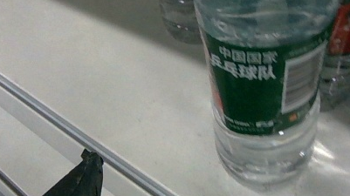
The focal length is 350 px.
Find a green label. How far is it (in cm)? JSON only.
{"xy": [261, 85], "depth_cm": 13.8}
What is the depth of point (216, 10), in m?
0.123
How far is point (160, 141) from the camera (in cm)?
25.2
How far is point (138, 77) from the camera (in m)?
0.301
